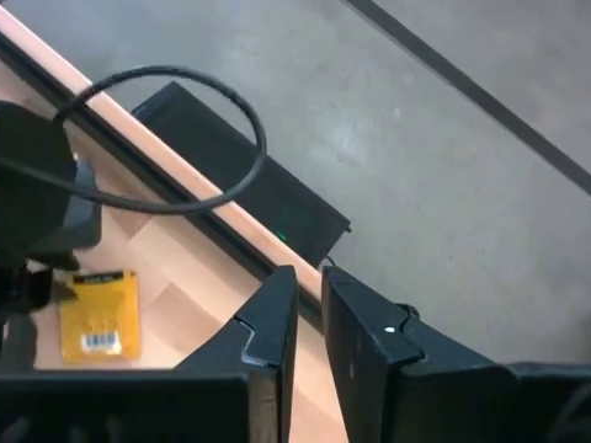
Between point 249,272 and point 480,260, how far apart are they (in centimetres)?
122.0

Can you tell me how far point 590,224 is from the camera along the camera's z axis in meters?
1.516

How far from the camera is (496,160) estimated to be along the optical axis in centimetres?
149.9

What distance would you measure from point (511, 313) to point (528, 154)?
60.2cm

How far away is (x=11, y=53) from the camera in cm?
37.6

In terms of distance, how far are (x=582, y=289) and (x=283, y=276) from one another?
5.580ft

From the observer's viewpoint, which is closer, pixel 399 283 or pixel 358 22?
pixel 399 283

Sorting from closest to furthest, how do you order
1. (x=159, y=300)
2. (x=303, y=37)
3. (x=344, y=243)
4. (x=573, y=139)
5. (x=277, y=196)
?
1. (x=159, y=300)
2. (x=277, y=196)
3. (x=344, y=243)
4. (x=303, y=37)
5. (x=573, y=139)

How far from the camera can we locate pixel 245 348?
0.207 feet

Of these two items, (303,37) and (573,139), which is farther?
(573,139)

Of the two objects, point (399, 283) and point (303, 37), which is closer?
point (399, 283)

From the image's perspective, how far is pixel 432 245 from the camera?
1370mm

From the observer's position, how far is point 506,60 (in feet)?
5.324

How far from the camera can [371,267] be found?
130.8 cm

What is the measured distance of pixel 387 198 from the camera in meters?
1.377

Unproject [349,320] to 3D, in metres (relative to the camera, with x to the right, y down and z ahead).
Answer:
(0.011, 0.020, 0.082)

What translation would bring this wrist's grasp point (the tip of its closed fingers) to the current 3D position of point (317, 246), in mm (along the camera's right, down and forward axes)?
(35, 30, 664)

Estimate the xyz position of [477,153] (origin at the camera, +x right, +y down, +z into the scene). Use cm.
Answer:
(66.2, -25.0, 148.9)

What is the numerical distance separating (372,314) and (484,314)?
143.9 cm

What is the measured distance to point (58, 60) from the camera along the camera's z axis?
1.257 feet

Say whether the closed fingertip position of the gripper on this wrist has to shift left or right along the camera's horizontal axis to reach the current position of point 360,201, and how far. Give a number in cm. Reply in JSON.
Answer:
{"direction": "right", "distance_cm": 20.9}

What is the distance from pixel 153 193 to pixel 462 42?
1.609 m

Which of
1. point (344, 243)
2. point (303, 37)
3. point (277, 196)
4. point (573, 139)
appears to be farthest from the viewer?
point (573, 139)

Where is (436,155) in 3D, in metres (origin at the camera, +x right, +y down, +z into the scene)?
(0.503, -0.236, 1.454)

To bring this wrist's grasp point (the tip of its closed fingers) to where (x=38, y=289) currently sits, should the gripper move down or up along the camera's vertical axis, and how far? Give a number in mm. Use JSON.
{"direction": "down", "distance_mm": 29}

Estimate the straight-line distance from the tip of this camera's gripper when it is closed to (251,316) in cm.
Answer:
3.8

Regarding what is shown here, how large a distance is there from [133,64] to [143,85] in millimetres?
88
